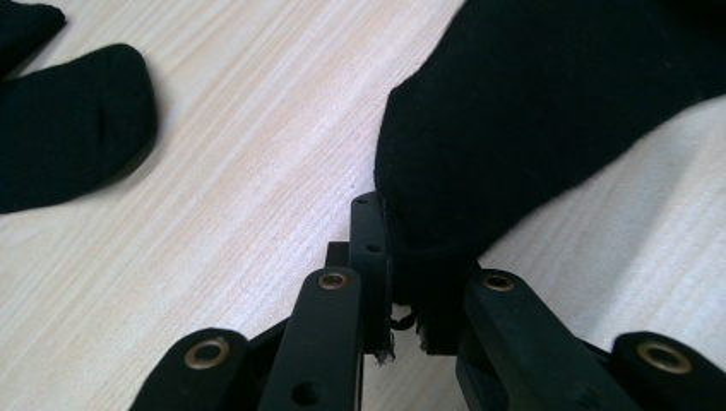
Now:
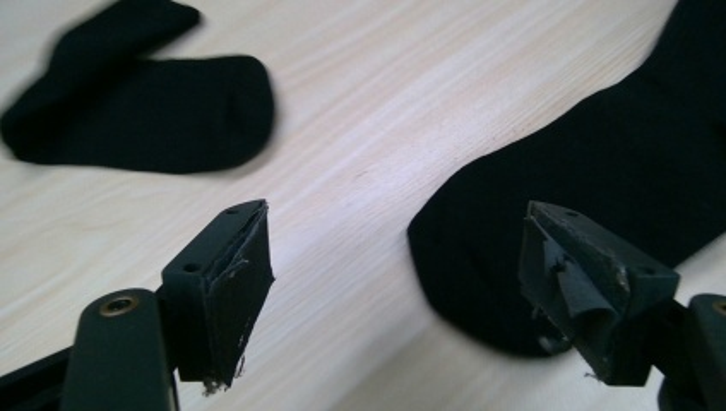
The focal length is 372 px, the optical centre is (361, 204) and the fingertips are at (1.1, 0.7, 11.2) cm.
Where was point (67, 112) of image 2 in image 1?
out of view
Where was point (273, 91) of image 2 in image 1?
[152, 78]
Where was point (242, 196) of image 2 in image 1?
[135, 210]
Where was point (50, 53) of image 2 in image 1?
out of view
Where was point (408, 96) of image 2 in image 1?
[308, 41]
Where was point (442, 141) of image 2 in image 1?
[357, 81]
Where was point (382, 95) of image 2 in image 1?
[278, 48]
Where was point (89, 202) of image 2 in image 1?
out of view
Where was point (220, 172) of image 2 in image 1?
[106, 188]
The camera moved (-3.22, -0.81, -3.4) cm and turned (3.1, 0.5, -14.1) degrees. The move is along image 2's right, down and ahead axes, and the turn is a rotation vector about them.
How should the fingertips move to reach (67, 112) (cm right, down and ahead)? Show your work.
Same point in image 1: out of view, so can't triangulate
Depth by eye ≈ 20.8 cm
Right of the camera ≈ -16.6 cm
Down from the camera ≈ -5.2 cm
Offset = (right, down, depth) - fingertips = (-16.6, -5.2, 20.8) - (1.1, 0.7, 11.2) = (-17.7, -5.9, 9.6) cm
Between the fingers? no
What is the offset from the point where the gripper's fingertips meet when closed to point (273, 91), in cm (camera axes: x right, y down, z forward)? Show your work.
Same point in image 1: (152, 78)
Lens distortion: small
With the camera's turn undone = (152, 78) rotated by (-3.1, -0.5, 14.1) degrees = (186, 53)
Disparity in x = 186 - 273 = -87 px
Pixels from centre = 186 - 361 = -175 px
Depth = (focal length · move right - pixels from centre · move ahead) / disparity = (372 · (-3.22) - (-175) · (-3.4)) / (-87) = (-1197.84 - 595) / (-87) = -1792.84 / (-87) = 20.6 cm
Right of the camera = (x - centre x) · depth / focal length = (273 - 361) · 20.6 / 372 = -4.9 cm
Down from the camera = (y - centre y) · depth / focal length = (91 - 204) · 20.6 / 372 = -6.3 cm
Offset = (right, down, depth) - fingertips = (-4.9, -6.3, 20.6) - (1.1, 0.7, 11.2) = (-6.0, -7.0, 9.4) cm
Between the fingers? no
